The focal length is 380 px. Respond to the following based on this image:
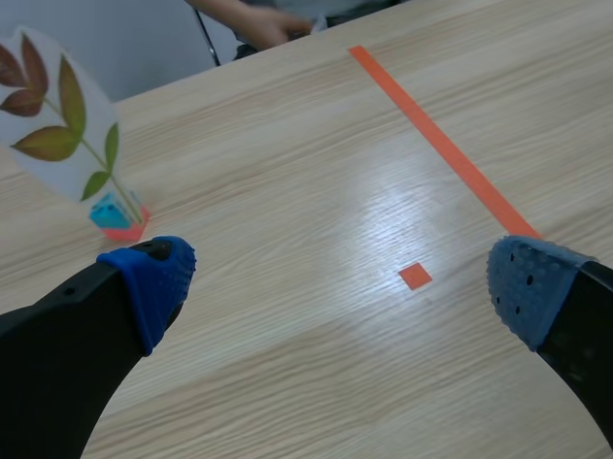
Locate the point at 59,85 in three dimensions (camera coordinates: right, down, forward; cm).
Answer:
(-16.9, -9.9, 26.3)

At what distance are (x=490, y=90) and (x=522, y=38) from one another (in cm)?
10.6

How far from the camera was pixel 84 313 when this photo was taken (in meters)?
0.073

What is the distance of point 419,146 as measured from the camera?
38.4 centimetres

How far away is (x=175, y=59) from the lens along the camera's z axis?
3.403 ft

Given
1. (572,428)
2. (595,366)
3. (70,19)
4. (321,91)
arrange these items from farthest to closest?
(70,19) → (321,91) → (572,428) → (595,366)

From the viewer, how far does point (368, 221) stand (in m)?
0.343

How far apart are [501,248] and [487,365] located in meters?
0.201

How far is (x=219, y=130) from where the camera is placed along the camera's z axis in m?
0.439

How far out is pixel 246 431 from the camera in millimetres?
261

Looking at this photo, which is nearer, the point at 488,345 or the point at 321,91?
the point at 488,345

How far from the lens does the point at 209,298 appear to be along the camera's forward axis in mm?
322

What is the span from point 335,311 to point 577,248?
0.201 m

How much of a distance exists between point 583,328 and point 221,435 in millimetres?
250

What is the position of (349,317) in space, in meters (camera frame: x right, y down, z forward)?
(0.033, 0.069, 0.296)

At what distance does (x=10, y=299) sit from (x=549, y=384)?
449 mm

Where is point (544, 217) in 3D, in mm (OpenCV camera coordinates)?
(203, -10, 321)

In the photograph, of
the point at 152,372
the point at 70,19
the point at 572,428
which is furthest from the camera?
the point at 70,19

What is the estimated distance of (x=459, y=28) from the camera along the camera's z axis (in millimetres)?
482

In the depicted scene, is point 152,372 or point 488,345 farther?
point 152,372

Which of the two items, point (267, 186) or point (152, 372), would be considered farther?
point (267, 186)

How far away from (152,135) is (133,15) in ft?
2.170

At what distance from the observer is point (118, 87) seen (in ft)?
3.420
